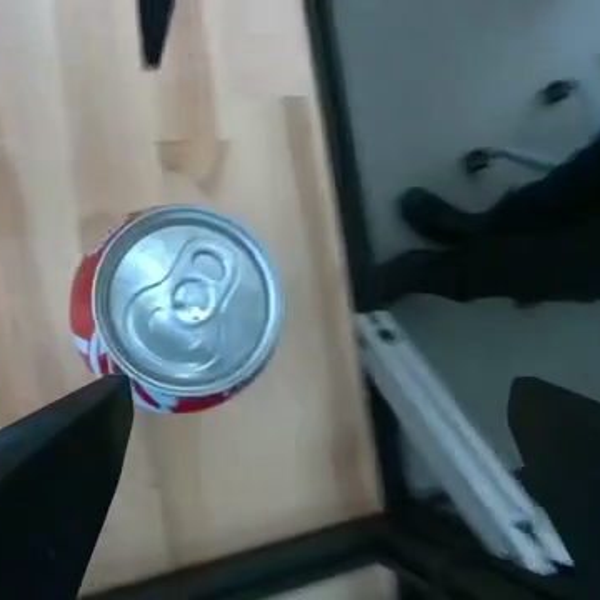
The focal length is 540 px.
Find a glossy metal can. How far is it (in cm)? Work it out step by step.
Pixel: (177, 297)
Edges: (107, 239), (249, 381)
Apparent size = √((249 - 107)² + (381 - 239)²) = 201 px
Real size ≈ 5.5 cm
Distance = focal length · real size / apparent size = 540 · 5.5 / 201 = 14.8 cm
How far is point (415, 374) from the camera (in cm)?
27.6
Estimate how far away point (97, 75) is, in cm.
27.2
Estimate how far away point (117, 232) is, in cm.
14.9
